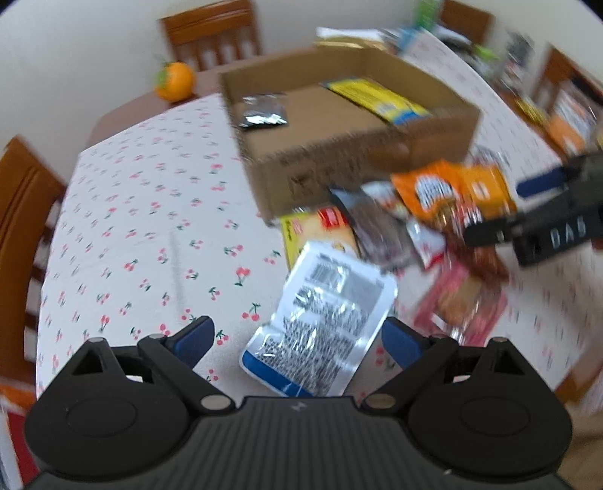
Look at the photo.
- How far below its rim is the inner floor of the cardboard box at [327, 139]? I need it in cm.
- 6 centimeters
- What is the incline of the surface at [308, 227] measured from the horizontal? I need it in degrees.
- 1 degree
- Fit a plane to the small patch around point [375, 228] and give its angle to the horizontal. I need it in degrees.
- 5 degrees
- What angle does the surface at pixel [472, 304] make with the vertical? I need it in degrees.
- 88 degrees
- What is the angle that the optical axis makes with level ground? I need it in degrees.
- 56 degrees
